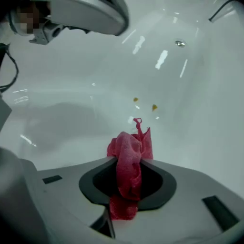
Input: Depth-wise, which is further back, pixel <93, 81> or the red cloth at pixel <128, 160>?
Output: Pixel <93, 81>.
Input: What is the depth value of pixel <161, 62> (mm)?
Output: 262 millimeters.
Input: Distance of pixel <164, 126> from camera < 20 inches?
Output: Yes.
